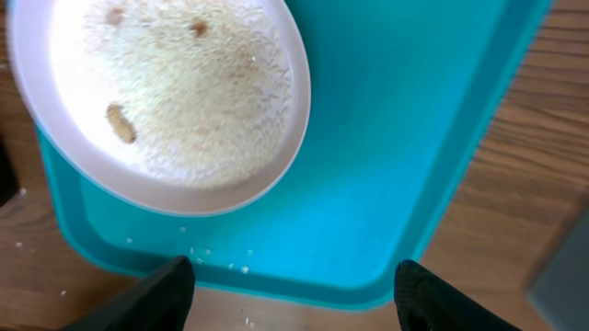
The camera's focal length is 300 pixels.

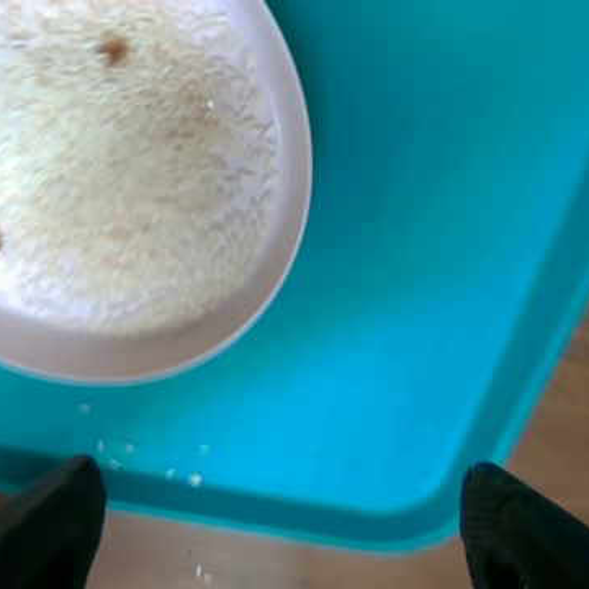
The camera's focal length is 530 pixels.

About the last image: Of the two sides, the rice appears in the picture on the left.
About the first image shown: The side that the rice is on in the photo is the left.
